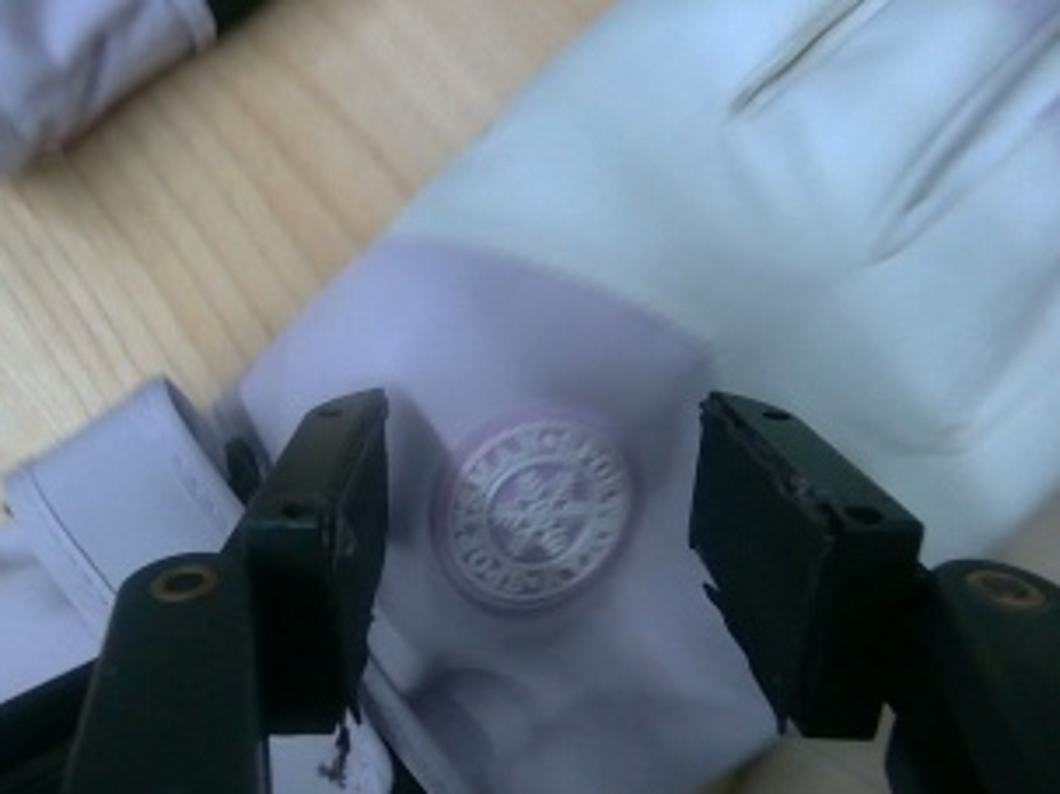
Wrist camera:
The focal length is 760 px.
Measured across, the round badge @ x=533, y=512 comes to 2.6 centimeters.
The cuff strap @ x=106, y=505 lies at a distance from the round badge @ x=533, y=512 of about 6.4 centimeters.
